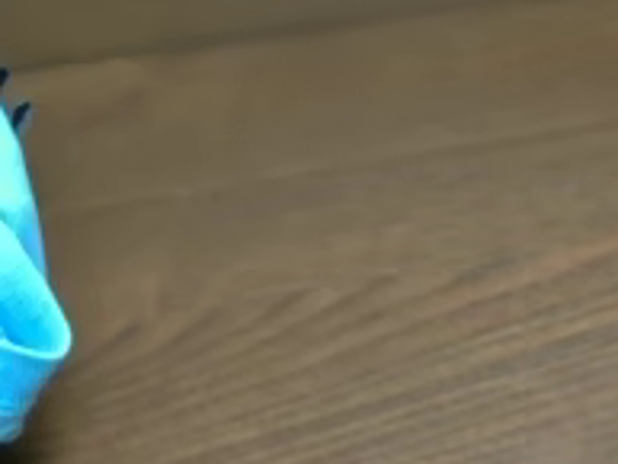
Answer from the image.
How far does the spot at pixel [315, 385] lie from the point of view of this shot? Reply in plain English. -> I'd estimate 36.6cm.
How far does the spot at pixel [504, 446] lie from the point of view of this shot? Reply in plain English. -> I'd estimate 32.9cm.
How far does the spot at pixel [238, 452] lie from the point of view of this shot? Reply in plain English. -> I'd estimate 34.6cm.
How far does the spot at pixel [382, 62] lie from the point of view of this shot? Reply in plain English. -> I'd estimate 57.1cm.
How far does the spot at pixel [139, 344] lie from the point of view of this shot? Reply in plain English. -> I'd estimate 39.9cm.
